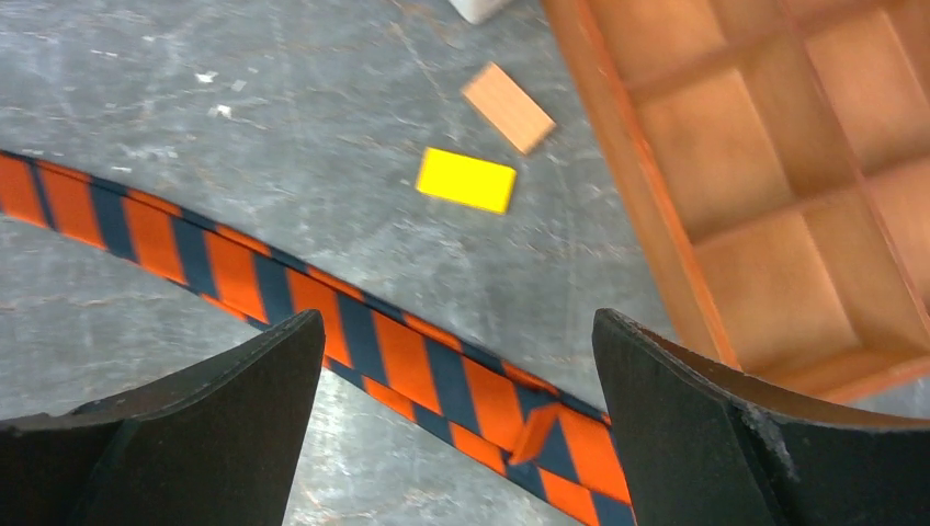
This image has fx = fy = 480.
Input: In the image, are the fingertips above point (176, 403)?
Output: yep
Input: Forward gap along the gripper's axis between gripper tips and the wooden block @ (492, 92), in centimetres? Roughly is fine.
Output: approx. 16 centimetres
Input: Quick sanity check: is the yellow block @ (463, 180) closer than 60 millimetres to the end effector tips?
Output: nope
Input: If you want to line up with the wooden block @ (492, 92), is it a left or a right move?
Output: right
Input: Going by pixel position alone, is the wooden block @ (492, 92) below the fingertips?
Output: nope
